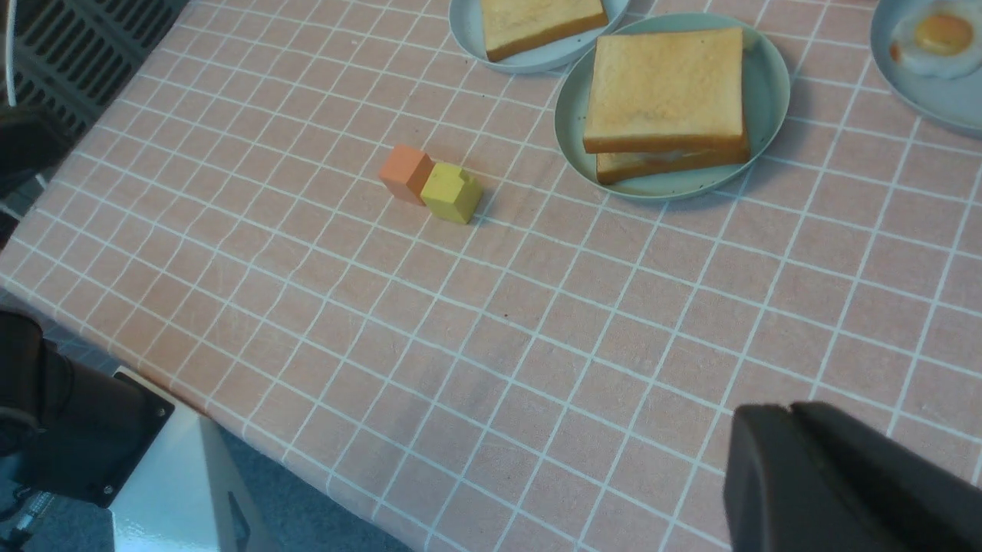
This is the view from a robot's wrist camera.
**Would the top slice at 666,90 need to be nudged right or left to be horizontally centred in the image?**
left

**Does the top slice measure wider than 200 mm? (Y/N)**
N.

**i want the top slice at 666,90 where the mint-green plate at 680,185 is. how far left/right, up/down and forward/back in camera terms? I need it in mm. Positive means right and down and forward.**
+14, +72, +12

